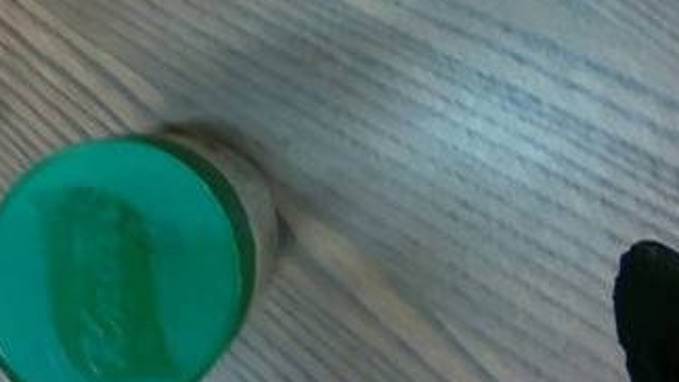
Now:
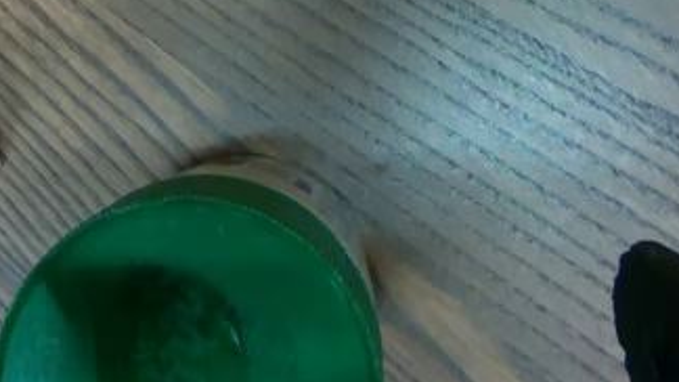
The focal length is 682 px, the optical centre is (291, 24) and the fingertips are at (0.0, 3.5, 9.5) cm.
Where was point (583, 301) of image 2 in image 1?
[449, 236]
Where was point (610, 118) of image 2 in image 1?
[464, 91]
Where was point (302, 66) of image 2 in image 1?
[223, 65]
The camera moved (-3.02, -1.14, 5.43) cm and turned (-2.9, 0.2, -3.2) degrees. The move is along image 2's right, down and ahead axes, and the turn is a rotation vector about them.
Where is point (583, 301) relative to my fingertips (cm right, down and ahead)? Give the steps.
Same point in image 1: (449, 236)
Lens distortion: small
With the camera's turn undone = (449, 236) rotated by (2.9, -0.2, 3.2) degrees = (433, 207)
Disparity in x = 433 - 583 = -150 px
Pixels from centre = 433 - 291 = 142 px
Depth = (focal length * move right - pixels from centre * move ahead) / disparity = (682 * (-3.02) - 142 * 5.43) / (-150) = (-2059.64 - 771.06) / (-150) = -2830.7 / (-150) = 18.9 cm
Right of the camera = (x - centre x) * depth / focal length = (583 - 291) * 18.9 / 682 = 8.1 cm
Down from the camera = (y - centre y) * depth / focal length = (301 - 24) * 18.9 / 682 = 7.7 cm
From the fingertips = (right, down, depth) - fingertips = (8.1, 7.7, 18.9) - (0.0, 3.5, 9.5) = (8.1, 4.2, 9.4) cm
If I closed now, would that point be between the fingertips? no
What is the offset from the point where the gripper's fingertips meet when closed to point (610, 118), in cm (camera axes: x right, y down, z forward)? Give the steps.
Same point in image 1: (464, 91)
Lens distortion: small
With the camera's turn undone = (464, 91) rotated by (2.9, -0.2, 3.2) degrees = (458, 66)
Disparity in x = 458 - 610 = -152 px
Pixels from centre = 458 - 291 = 167 px
Depth = (focal length * move right - pixels from centre * move ahead) / disparity = (682 * (-3.02) - 167 * 5.43) / (-152) = (-2059.64 - 906.81) / (-152) = -2966.45 / (-152) = 19.5 cm
Right of the camera = (x - centre x) * depth / focal length = (610 - 291) * 19.5 / 682 = 9.1 cm
Down from the camera = (y - centre y) * depth / focal length = (118 - 24) * 19.5 / 682 = 2.7 cm
From the fingertips = (right, down, depth) - fingertips = (9.1, 2.7, 19.5) - (0.0, 3.5, 9.5) = (9.1, -0.8, 10.0) cm
If I closed now, would that point be between the fingertips? no
